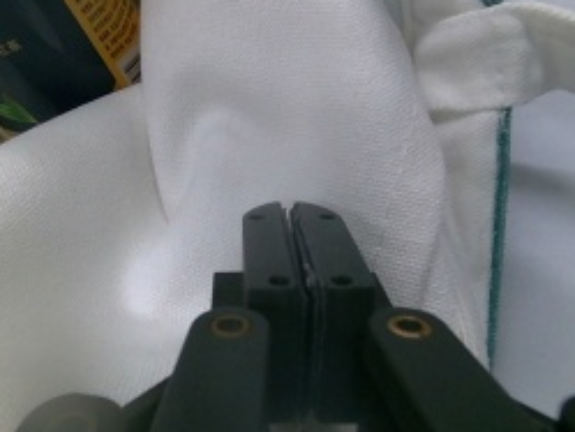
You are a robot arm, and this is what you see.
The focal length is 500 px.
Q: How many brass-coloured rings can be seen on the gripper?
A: There are two brass-coloured rings on the gripper.
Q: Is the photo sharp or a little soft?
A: The photo is a little soft and grainy.
Q: what depth is the surface at 142,269 at
A: The photo places the surface at 142,269 at a depth of 108 mm.
Q: Can you tell how far the surface at 437,264 is from the camera?
A: Judging by eye, the surface at 437,264 is 95 mm from the camera.
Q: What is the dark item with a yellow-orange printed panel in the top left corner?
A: It looks like a printed package, only partly in view.
